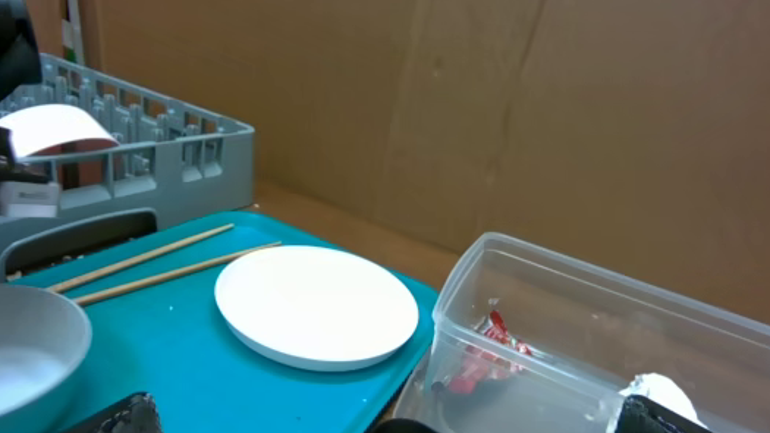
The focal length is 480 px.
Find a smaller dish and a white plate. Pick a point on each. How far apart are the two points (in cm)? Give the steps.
Smaller dish: at (6, 354), depth ≈ 31.2 cm
White plate: at (317, 306), depth ≈ 45.1 cm
Offset across the image ≈ 18.8 cm
Depth offset = 45.1 − 31.2 = 13.9 cm
Total distance = √(offset across the image² + depth offset²) = √(18.8² + 13.9²) = 23.4 cm
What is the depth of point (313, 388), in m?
0.36
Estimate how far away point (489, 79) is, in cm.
56.7
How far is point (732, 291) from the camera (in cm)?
52.4
